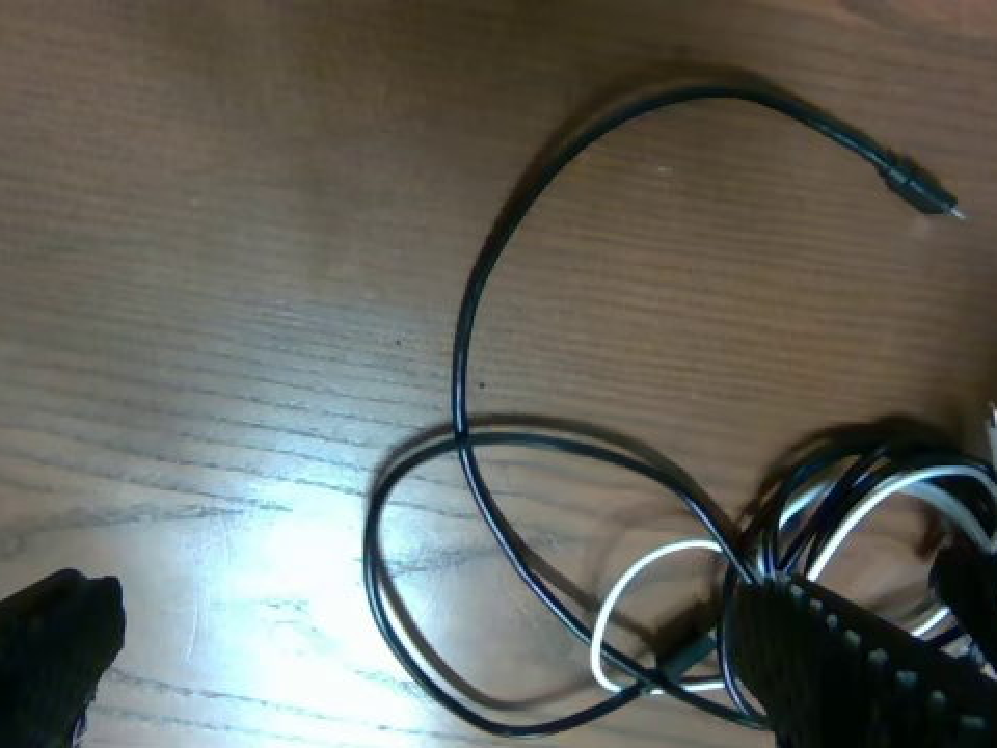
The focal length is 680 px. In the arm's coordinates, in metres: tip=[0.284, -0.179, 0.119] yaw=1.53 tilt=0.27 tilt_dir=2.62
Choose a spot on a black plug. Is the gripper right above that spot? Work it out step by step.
Black plug: pixel (908, 177)
Going straight down, the gripper lands at: (377, 394)
Gap right in the image: about 0.173 m
Gap up in the image: about 0.072 m
Image right, in the arm's axes = (cos(yaw), sin(yaw)) = (cos(1.53), sin(1.53)) = (0.041, 0.999)
Image up, in the arm's axes = (-sin(yaw), cos(yaw)) = (-0.999, 0.041)
Move = gap right * image right + gap up * image up = 0.173 * (0.041, 0.999) + 0.072 * (-0.999, 0.041) = (-0.065, 0.176) m
New position = tip + move = (0.284, -0.179) + (-0.065, 0.176) = (0.219, -0.003) m
Length of the move = sqrt((-0.065)^2 + 0.176^2) = 0.188 m
Lined up (within 0.02 m)? 0.188 >= 0.02, so no
